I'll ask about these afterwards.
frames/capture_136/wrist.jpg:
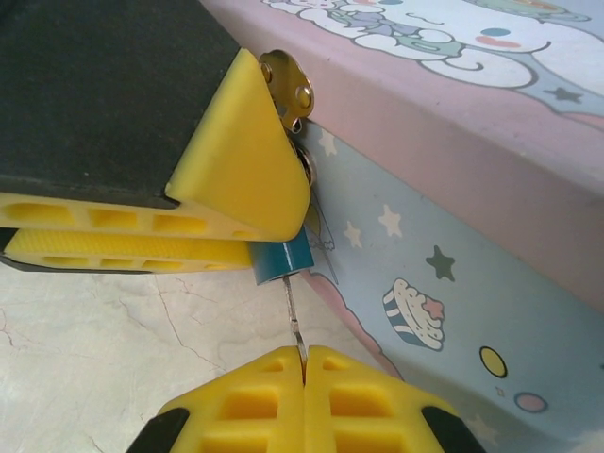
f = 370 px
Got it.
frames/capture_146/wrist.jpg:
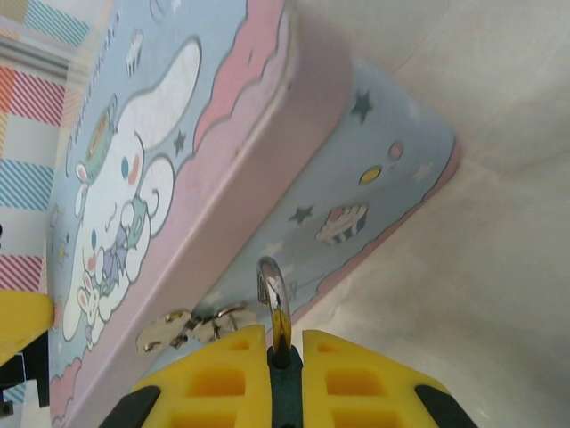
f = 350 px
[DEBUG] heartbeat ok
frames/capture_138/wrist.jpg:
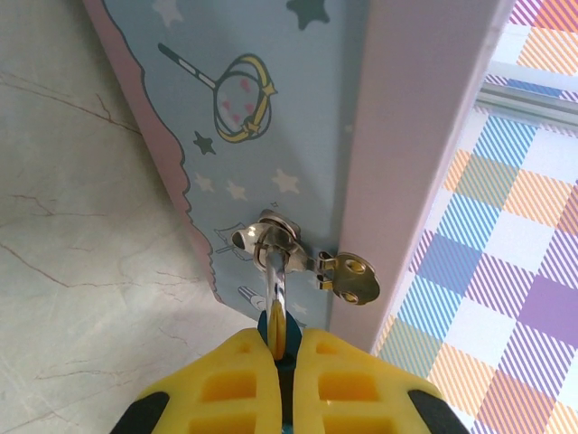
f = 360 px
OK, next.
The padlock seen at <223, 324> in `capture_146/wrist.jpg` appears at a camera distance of 11 cm.
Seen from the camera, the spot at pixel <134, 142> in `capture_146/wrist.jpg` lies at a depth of 10 cm.
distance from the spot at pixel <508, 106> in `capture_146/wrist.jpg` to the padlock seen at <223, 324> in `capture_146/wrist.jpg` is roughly 11 cm
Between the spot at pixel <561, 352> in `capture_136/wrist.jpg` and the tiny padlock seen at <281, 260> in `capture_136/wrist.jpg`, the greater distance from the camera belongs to the tiny padlock seen at <281, 260> in `capture_136/wrist.jpg`.
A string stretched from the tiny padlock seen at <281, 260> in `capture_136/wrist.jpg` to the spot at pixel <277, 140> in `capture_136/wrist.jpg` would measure 3 cm.
